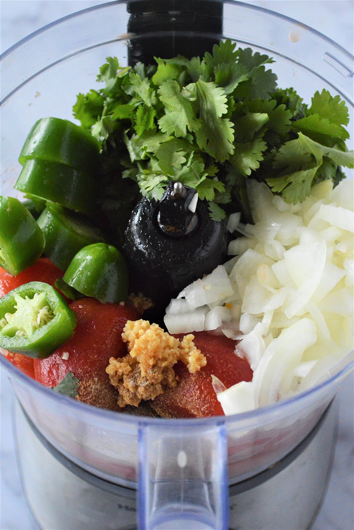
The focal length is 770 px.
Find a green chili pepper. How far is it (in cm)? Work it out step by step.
Position in the image: (61, 145)
Opposite edges: (27, 137), (98, 153)
Span in the image = √((98 − 27)² + (153 − 137)²) = 73 px
Real span ≈ 3.6 cm
Depth = focal length × real span / span in the image = 770 × 3.6 / 73 = 38.0 cm
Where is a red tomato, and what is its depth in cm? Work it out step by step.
Position in the image: (89, 351)
Opposite edges: (78, 398), (111, 304)
Span in the image = √((111 − 78)² + (398 − 304)²) = 100 px
Real span ≈ 4.3 cm
Depth = focal length × real span / span in the image = 770 × 4.3 / 100 = 33.1 cm
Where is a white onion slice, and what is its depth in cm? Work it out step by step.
Position in the image: (282, 361)
Opposite edges: (258, 402), (308, 319)
Span in the image = √((308 − 258)² + (402 − 319)²) = 97 px
Real span ≈ 4.2 cm
Depth = focal length × real span / span in the image = 770 × 4.2 / 97 = 33.3 cm
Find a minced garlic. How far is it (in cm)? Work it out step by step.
Position in the image: (150, 362)
Opposite edges: (114, 385), (192, 335)
Span in the image = √((192 − 114)² + (385 − 335)²) = 93 px
Real span ≈ 3.9 cm
Depth = focal length × real span / span in the image = 770 × 3.9 / 93 = 32.3 cm
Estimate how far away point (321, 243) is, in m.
0.346
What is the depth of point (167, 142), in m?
0.354
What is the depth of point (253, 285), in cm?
35.4
